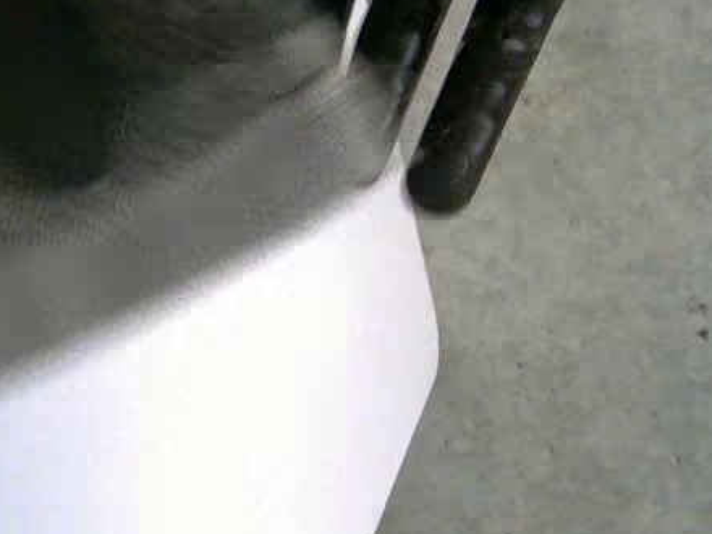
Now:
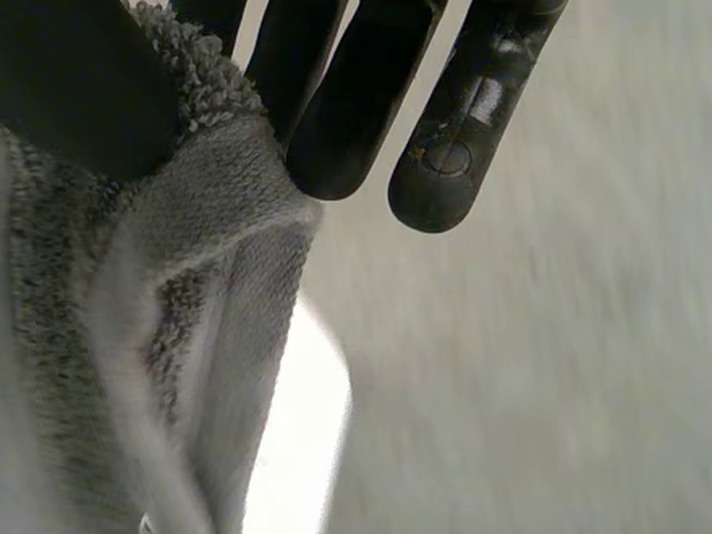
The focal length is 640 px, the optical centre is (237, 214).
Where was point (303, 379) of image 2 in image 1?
[398, 377]
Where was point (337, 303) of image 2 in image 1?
[450, 301]
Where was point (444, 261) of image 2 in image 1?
[593, 309]
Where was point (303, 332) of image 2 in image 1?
[409, 322]
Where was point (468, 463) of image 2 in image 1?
[508, 511]
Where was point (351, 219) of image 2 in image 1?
[511, 223]
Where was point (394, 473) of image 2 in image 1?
[425, 485]
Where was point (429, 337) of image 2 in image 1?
[534, 377]
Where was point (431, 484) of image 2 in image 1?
[458, 512]
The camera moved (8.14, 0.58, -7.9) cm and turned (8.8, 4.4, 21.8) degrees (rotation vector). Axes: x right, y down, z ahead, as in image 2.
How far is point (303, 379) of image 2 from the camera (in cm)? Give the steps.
Match in image 1: (398, 377)
Lens distortion: small
Corrected for the turn = (398, 377) rotated by (-8.8, -4.4, -21.8) degrees = (422, 414)
Disparity in x = 422 - 303 = 119 px
Pixels from centre = 422 - 237 = 185 px
Depth = (focal length * move right - pixels from centre * move ahead) / disparity = (640 * 8.14 - 185 * (-7.9)) / 119 = (5209.6 - (-1461.5)) / 119 = 6671.1 / 119 = 56.1 cm
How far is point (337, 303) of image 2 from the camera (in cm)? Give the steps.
Match in image 1: (450, 301)
Lens distortion: small
Corrected for the turn = (450, 301) rotated by (-8.8, -4.4, -21.8) degrees = (437, 321)
Disparity in x = 437 - 337 = 100 px
Pixels from centre = 437 - 237 = 200 px
Depth = (focal length * move right - pixels from centre * move ahead) / disparity = (640 * 8.14 - 200 * (-7.9)) / 100 = (5209.6 - (-1580)) / 100 = 6789.6 / 100 = 67.9 cm
